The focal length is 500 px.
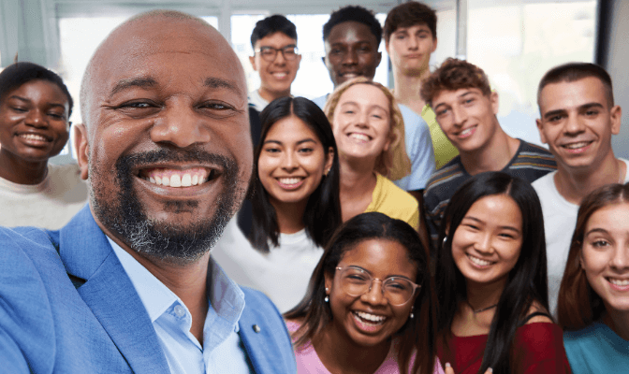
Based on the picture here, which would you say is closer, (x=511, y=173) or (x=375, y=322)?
(x=375, y=322)

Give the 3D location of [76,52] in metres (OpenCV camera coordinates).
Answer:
(-1.06, -0.60, 2.23)

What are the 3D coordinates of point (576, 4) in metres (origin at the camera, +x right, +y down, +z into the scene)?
(1.45, -1.02, 2.78)

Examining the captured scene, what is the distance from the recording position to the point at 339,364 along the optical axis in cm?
178

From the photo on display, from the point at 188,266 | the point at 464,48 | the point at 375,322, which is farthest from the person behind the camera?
the point at 464,48

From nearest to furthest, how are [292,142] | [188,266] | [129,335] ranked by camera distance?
1. [129,335]
2. [188,266]
3. [292,142]

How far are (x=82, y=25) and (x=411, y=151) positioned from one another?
1626 millimetres

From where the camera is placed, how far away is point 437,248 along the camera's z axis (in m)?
2.10

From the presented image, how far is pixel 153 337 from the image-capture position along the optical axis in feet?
2.52

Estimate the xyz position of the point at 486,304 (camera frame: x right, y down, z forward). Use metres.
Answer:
(0.68, 0.47, 1.98)

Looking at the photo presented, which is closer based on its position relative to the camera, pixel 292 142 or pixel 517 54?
pixel 292 142

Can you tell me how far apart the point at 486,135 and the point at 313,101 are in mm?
826

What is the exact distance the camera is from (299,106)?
2.14 m

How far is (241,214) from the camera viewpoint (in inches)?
85.7

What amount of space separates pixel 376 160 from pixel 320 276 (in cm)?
69

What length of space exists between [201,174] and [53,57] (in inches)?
68.1

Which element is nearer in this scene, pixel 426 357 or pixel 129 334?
pixel 129 334

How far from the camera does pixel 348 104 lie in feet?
7.38

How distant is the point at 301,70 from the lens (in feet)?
7.82

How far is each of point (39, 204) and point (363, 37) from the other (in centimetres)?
165

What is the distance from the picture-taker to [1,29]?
7.34ft

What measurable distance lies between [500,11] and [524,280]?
59.2 inches

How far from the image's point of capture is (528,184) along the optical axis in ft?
6.63
